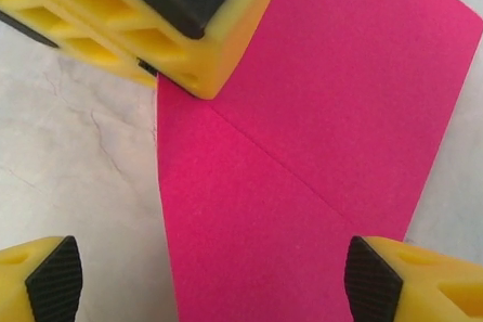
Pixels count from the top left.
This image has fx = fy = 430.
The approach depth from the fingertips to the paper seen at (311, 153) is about 1.9 inches.
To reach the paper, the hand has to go right.
